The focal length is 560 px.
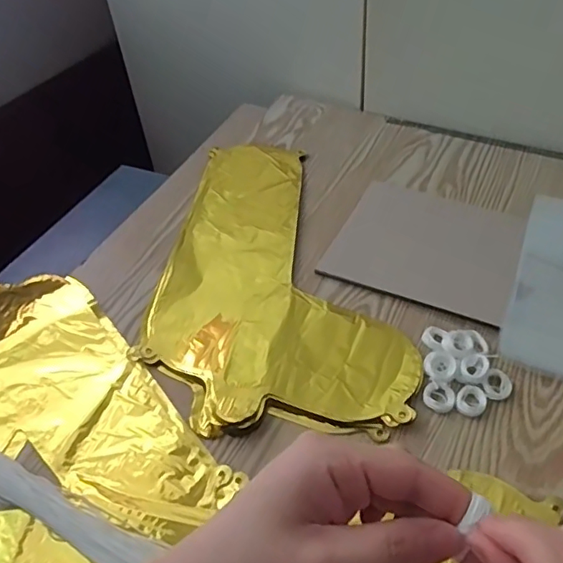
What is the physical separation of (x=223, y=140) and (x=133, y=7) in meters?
0.462

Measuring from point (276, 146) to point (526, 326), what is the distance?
40.5 centimetres

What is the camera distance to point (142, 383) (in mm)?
500

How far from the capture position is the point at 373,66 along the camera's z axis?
760 millimetres

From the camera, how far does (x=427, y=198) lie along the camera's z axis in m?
0.666

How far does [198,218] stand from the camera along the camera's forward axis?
0.648 meters

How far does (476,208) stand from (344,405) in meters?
0.317

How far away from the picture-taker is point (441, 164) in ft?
2.343

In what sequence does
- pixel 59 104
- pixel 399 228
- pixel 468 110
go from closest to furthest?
pixel 399 228
pixel 468 110
pixel 59 104

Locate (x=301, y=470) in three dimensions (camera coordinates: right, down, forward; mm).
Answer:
(8, 71, 211)

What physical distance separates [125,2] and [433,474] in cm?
105.7

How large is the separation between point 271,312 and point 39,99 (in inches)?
31.25

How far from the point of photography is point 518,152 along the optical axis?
0.715 metres

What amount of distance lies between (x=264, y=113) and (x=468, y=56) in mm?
287

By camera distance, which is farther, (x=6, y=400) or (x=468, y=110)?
(x=468, y=110)

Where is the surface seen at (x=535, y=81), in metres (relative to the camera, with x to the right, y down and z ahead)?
(0.333, -0.262, 0.736)

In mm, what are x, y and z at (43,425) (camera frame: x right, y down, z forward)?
(-203, 122, 478)

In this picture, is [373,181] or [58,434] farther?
[373,181]

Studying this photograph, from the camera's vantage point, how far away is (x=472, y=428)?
0.451m

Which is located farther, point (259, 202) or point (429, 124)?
point (429, 124)

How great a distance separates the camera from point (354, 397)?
18.59 inches

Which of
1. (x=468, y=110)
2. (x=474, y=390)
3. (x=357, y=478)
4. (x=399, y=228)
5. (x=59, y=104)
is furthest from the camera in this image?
(x=59, y=104)

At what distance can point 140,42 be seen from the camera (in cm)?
107.9
